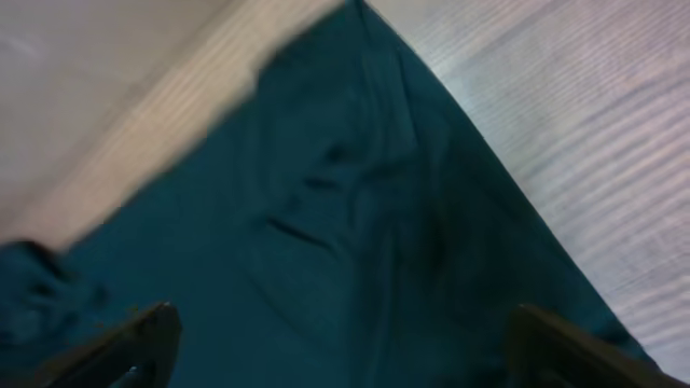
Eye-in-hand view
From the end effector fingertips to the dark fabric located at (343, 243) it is 20.2 cm.
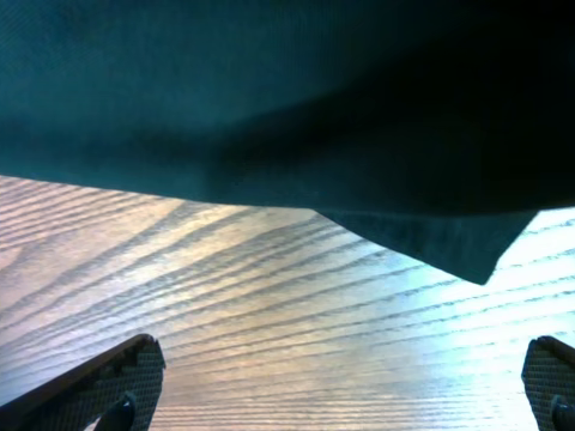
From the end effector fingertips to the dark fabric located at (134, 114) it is 10.7 cm.
